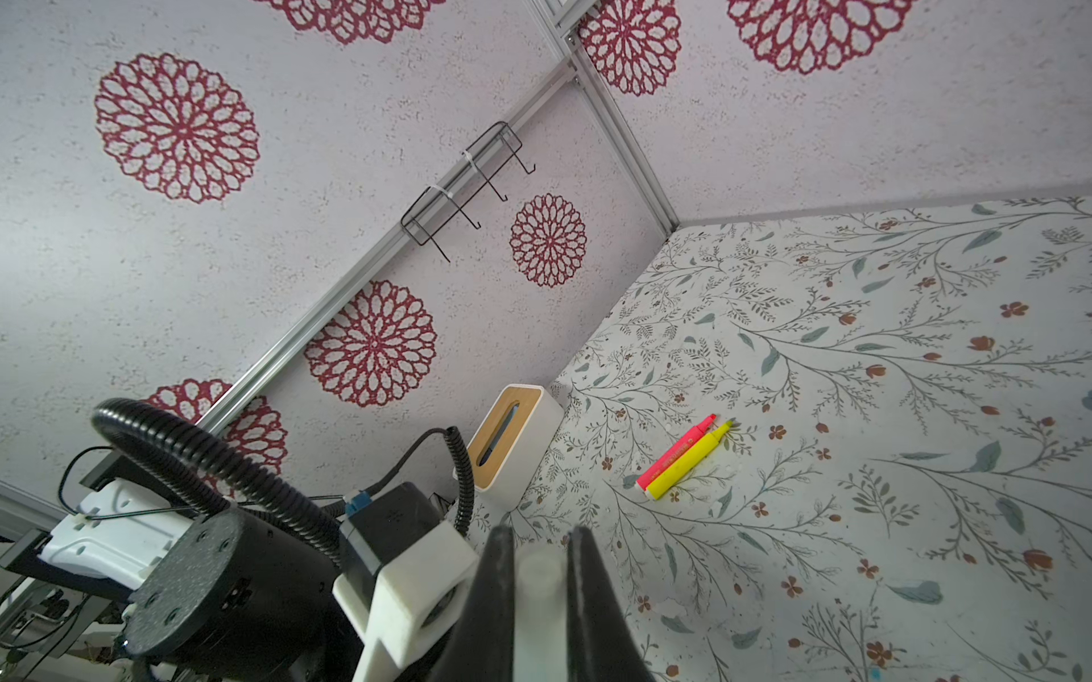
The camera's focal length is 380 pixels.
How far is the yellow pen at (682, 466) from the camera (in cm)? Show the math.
Physical size ≈ 12.0 cm
Edge pixels: (649, 496), (731, 422)
Apparent size = √((731 − 649)² + (496 − 422)²) = 110 px
Distance from the camera = focal length × physical size / apparent size = 380 × 12.0 / 110 = 41.5 cm
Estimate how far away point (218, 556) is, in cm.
17.1
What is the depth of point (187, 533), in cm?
19.4
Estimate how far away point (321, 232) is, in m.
0.593
